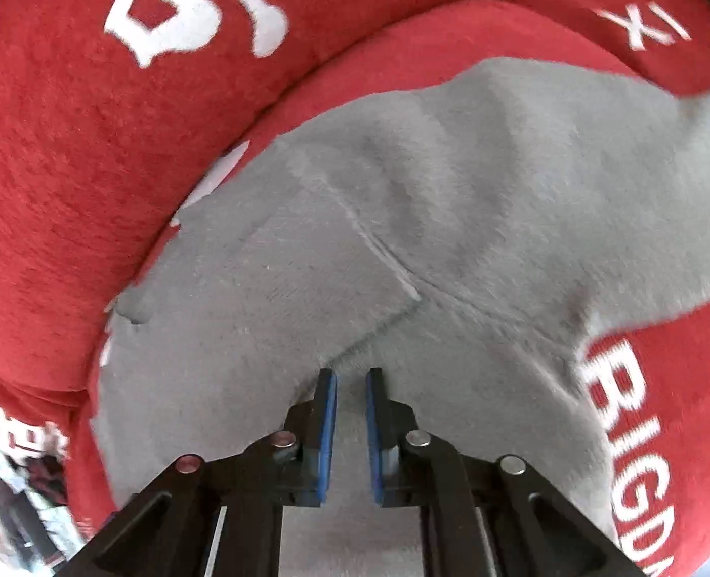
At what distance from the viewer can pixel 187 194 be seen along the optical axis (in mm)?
223

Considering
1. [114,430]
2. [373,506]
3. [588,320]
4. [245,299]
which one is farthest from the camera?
[114,430]

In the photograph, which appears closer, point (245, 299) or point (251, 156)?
point (245, 299)

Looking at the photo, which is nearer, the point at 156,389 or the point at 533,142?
the point at 533,142

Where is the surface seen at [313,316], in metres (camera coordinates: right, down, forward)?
(-0.019, 0.012, 0.140)

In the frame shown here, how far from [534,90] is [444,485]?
160 mm

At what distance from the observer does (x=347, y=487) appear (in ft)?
0.378

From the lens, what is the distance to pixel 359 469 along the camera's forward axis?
0.115 meters

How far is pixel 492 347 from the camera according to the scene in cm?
10.4

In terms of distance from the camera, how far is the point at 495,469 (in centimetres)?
6.5

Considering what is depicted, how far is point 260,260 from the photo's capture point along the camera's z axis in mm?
163

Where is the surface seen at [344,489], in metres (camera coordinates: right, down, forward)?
(-0.004, 0.087, 0.116)

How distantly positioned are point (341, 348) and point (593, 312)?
10.2 cm

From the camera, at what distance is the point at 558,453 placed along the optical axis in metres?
0.084

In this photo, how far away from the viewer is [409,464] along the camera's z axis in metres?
0.073

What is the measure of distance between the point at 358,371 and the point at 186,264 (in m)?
0.154

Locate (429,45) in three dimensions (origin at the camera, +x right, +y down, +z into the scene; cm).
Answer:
(4.7, -15.2, 14.6)

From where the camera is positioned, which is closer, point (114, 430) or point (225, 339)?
point (225, 339)

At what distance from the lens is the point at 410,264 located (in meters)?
0.124

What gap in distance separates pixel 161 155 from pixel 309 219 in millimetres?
121

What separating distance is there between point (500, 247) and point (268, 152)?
0.149 m

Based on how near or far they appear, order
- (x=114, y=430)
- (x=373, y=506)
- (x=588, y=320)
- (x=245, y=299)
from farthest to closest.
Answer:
(x=114, y=430) > (x=245, y=299) > (x=373, y=506) > (x=588, y=320)

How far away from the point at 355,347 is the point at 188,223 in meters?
0.171
